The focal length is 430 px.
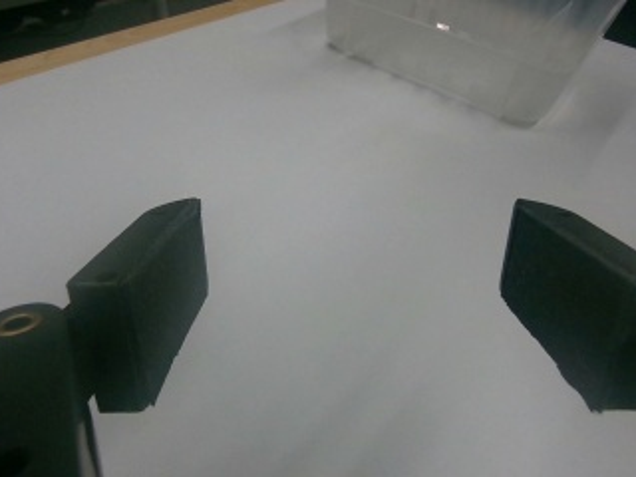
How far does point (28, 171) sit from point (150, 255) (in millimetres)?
244

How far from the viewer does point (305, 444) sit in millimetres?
171

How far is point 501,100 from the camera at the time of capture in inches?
13.46

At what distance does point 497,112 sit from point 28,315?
1.183 feet

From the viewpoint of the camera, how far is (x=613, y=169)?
321 millimetres

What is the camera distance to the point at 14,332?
2.60 inches

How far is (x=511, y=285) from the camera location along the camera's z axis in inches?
3.83

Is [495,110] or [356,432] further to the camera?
[495,110]

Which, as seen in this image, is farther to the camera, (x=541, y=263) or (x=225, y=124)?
(x=225, y=124)

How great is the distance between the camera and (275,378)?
18.9cm

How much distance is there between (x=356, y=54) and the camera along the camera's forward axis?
0.400m

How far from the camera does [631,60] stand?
0.468m

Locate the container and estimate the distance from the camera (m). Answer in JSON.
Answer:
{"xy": [474, 50], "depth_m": 0.333}

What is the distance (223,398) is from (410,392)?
0.081 m

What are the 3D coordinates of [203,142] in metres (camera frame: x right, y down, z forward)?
(-0.079, -0.067, 0.302)

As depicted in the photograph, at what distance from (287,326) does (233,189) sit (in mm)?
104

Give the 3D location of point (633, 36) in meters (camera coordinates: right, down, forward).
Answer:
(0.405, -0.260, 0.541)

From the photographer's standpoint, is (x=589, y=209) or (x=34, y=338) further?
(x=589, y=209)
